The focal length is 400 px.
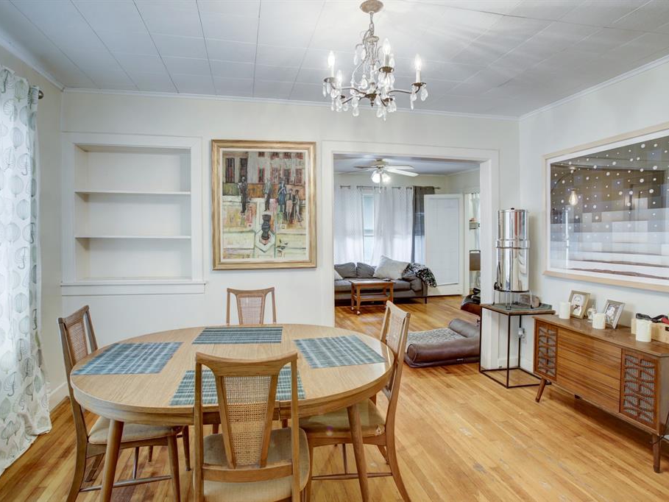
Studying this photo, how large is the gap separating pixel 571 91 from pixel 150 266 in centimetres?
393

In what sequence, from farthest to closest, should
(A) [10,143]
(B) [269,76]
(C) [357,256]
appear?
(C) [357,256] > (B) [269,76] > (A) [10,143]

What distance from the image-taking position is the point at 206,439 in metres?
1.74

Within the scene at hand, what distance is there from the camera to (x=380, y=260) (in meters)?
8.24

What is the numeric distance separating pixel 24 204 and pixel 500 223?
3723 millimetres

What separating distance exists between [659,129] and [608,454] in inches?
84.1

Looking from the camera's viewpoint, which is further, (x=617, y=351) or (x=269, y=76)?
(x=269, y=76)

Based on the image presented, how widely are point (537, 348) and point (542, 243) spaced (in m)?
1.05

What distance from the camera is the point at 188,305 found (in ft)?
11.5

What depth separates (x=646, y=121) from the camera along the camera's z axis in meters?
2.81

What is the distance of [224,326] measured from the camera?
8.93 feet

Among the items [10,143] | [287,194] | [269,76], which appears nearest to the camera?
[10,143]

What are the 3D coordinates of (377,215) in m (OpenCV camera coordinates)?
(0.91, -0.76, 8.58)

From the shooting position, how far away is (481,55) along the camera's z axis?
2.67 metres

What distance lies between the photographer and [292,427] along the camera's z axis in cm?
145

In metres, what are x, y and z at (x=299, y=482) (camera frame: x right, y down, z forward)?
(-0.13, 0.85, 1.48)

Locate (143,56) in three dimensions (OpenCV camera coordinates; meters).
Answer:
(-1.27, -1.30, 2.71)

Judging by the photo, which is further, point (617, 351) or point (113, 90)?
point (113, 90)

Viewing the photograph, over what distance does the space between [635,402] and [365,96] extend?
2426 mm

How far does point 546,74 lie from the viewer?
3.00 m

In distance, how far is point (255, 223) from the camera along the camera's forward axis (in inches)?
142

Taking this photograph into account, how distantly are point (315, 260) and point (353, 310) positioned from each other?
3.62 meters

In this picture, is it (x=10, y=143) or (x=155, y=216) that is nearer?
(x=10, y=143)
